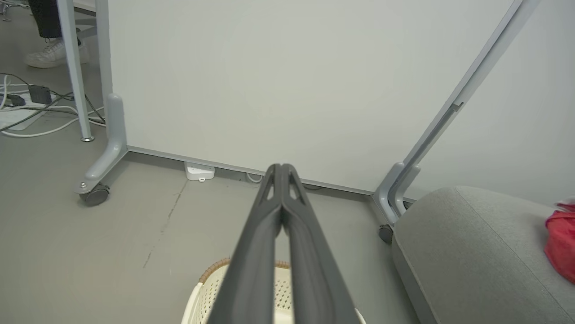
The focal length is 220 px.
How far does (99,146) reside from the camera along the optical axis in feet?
2.46

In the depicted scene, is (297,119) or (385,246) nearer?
(297,119)

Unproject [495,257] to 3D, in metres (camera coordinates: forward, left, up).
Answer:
(0.405, -0.403, -0.198)

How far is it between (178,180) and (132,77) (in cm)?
33.8

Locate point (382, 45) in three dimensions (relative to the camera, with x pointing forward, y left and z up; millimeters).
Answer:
(577, -252, 290)

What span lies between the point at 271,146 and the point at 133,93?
1.365 feet

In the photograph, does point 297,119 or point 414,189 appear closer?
point 297,119

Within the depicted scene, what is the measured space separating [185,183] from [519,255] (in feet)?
2.80

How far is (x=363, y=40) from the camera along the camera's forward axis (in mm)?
568

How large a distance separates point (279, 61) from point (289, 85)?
7.0 cm

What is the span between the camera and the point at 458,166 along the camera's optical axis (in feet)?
2.80

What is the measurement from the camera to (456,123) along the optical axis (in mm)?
740

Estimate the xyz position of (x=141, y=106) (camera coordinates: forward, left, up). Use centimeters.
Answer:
(61.8, 41.0, 13.7)

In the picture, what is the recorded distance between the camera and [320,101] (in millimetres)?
653

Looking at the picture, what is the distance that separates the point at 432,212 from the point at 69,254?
0.87 meters

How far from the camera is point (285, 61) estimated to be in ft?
1.91

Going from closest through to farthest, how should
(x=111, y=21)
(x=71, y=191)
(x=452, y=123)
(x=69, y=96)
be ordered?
(x=111, y=21) < (x=71, y=191) < (x=452, y=123) < (x=69, y=96)

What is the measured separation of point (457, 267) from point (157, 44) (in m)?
0.86

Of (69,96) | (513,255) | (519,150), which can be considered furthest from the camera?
(69,96)

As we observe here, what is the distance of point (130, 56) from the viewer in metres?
0.55

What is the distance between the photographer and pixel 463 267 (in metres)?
0.45

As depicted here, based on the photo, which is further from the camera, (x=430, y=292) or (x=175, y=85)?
(x=175, y=85)

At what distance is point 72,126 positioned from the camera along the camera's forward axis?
794 mm
